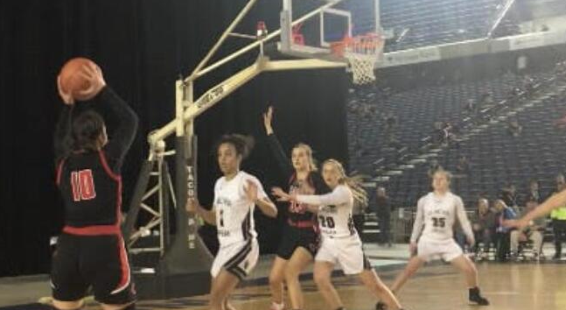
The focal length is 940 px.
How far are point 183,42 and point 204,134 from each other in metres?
1.92

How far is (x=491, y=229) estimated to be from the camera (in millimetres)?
19393

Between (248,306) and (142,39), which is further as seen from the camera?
(142,39)

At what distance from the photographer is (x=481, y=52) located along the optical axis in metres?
33.6

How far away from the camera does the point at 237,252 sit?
6886mm

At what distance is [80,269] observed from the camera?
506cm

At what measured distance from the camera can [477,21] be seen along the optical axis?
112 ft

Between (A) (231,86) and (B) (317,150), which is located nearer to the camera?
(A) (231,86)

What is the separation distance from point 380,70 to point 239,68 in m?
15.4

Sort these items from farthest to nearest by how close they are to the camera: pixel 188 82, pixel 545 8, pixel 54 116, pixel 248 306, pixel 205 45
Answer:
pixel 545 8 > pixel 205 45 > pixel 54 116 > pixel 188 82 > pixel 248 306

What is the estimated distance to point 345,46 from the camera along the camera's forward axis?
14778mm

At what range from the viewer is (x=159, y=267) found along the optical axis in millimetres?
12264

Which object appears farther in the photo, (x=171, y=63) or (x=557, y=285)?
(x=171, y=63)

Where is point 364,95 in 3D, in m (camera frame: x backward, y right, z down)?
(-33.56, 2.90, -2.14)

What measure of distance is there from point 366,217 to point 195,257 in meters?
14.7

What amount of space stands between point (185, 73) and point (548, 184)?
1228 centimetres

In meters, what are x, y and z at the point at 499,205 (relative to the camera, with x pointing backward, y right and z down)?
(-19.07, 4.37, 1.02)

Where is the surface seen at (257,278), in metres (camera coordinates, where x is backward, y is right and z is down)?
(-15.01, -0.41, 1.99)

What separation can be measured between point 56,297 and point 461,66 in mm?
30216

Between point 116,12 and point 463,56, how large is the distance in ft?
61.7

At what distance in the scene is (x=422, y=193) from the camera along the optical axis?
28.1 metres

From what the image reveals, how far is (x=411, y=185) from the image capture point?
1128 inches

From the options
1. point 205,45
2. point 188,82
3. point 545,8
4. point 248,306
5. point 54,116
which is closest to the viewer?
point 248,306
